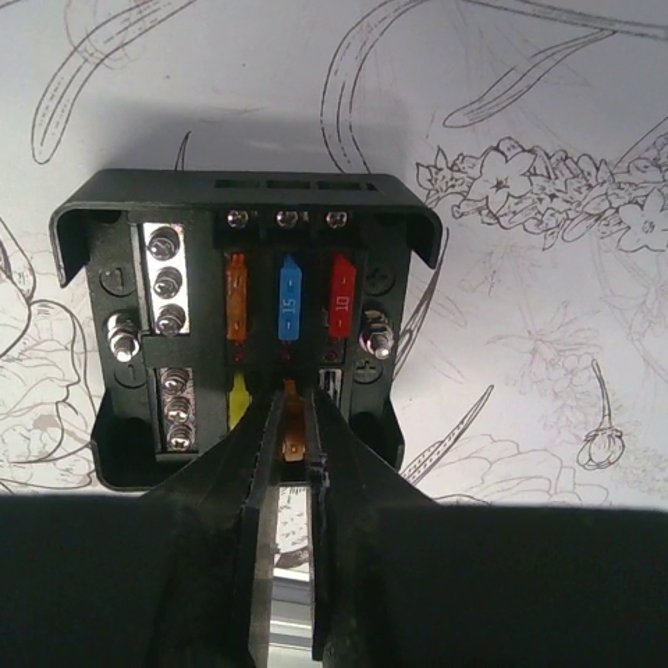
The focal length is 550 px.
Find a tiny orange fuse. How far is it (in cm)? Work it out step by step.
Position in the image: (237, 277)
Endpoints: (236, 253), (236, 341)
Size in the image = 341 - 253 = 88 px
Physical size: about 2.2 cm
Depth = focal length * physical size / size in the image = 550 * 2.2 / 88 = 13.8 cm
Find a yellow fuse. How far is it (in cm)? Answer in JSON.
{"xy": [237, 400], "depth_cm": 14.8}
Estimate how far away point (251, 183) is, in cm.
14.0
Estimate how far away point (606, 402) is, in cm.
20.1
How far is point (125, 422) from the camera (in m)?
0.160
